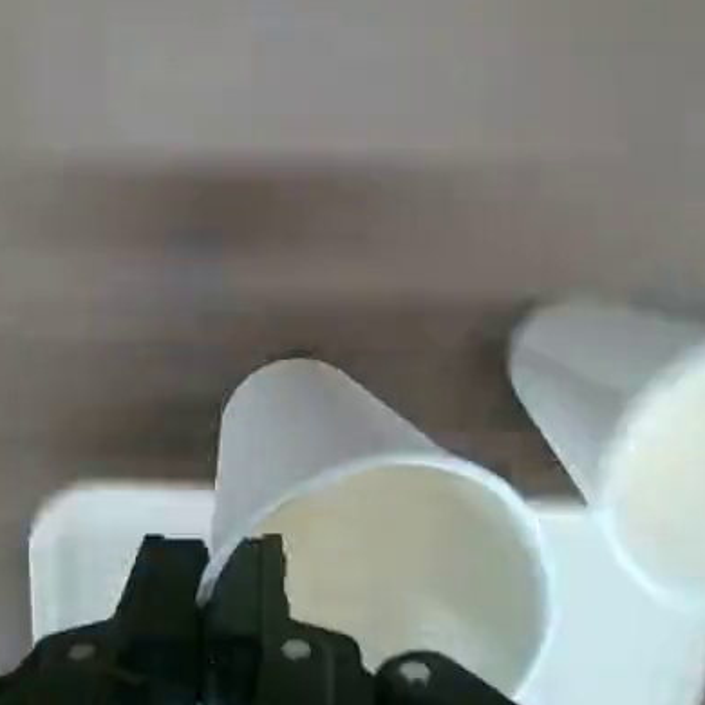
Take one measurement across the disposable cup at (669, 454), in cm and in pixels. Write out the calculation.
Real size ≈ 8.2 cm
Edges: (669, 319), (669, 599)
Apparent size = 599 - 319 = 280 px
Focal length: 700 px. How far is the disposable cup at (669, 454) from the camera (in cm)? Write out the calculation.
Depth = focal length · real size / apparent size = 700 · 8.2 / 280 = 20.5 cm
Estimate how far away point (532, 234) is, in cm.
26.9
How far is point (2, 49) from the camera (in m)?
0.246
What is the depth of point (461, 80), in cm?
25.2
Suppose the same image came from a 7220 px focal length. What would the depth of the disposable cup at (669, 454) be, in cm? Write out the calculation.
Depth = focal length · real size / apparent size = 7220 · 8.2 / 280 = 211.4 cm
